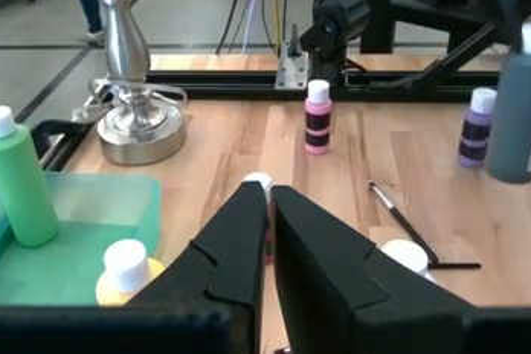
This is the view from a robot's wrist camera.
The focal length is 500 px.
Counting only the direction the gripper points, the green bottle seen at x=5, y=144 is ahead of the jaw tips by 27.3 cm.
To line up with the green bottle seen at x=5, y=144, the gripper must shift left.
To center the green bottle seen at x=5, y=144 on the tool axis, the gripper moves 18.7 cm left and 10.2 cm down.
